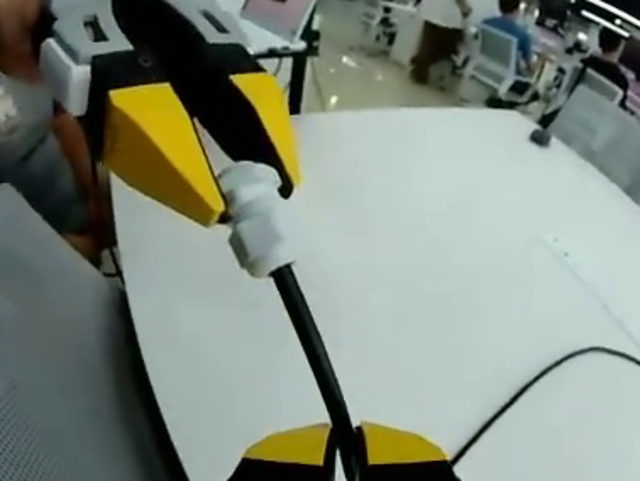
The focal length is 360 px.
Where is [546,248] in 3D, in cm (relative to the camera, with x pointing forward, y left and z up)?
(49.8, -36.5, -1.0)

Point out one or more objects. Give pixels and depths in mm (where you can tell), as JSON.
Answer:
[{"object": "gland", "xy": [256, 217], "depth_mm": 99}, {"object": "cable", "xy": [314, 337]}, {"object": "mesh chair", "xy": [27, 390]}]

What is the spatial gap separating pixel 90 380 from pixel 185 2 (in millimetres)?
285

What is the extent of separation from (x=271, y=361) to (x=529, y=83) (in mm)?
3176

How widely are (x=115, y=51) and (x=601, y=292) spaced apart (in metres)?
0.644

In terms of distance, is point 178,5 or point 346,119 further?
point 346,119

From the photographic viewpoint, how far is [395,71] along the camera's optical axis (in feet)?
11.978

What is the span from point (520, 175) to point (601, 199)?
29.0 cm

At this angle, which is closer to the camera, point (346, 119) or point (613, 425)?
point (613, 425)

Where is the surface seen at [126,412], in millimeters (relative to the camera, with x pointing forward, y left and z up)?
(254, 171, -148)

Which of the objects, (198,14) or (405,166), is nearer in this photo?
(198,14)

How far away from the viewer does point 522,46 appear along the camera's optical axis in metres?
2.264

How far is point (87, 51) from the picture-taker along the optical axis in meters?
0.088

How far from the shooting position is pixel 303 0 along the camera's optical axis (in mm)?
528

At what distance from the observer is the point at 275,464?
0.244 ft

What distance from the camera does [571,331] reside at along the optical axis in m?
0.376

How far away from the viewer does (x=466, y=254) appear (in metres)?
0.453

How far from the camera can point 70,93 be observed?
91 mm
